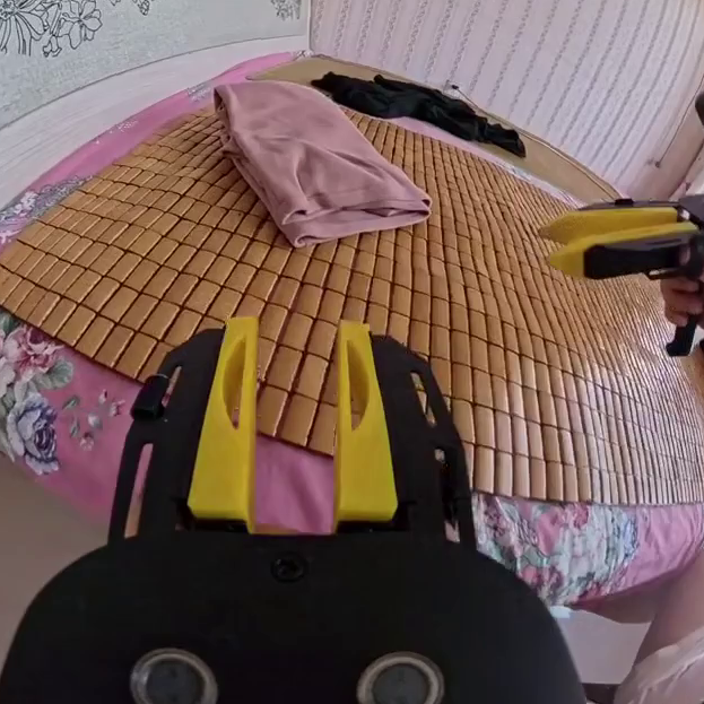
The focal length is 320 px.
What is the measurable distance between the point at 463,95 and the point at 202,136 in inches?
67.37

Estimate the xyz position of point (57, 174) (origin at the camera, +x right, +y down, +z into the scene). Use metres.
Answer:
(-0.430, -0.256, 0.288)

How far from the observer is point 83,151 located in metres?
0.32

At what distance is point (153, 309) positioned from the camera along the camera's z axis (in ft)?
0.82

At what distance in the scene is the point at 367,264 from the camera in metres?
0.36

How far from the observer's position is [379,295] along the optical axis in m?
0.34

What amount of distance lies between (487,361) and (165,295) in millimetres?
336

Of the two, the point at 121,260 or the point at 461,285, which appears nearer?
the point at 121,260

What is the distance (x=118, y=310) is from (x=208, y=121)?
47.6 centimetres

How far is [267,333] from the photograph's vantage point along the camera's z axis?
0.28 m

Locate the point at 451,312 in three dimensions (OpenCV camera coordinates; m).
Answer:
(0.115, -0.043, 0.360)

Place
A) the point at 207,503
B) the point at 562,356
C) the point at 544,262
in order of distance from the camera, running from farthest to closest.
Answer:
the point at 544,262 → the point at 562,356 → the point at 207,503

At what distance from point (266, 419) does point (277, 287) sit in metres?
0.14

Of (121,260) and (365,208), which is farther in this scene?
(365,208)

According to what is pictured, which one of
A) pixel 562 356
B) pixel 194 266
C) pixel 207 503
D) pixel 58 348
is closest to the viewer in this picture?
pixel 207 503

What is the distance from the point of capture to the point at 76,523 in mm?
155

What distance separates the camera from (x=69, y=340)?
0.21m

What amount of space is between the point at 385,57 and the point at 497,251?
1636 millimetres

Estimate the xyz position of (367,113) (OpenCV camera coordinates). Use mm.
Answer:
(68, -660, 741)

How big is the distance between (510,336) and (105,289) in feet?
1.47

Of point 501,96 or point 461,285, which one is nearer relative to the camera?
point 461,285

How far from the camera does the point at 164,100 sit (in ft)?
1.50

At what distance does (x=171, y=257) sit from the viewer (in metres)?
0.28
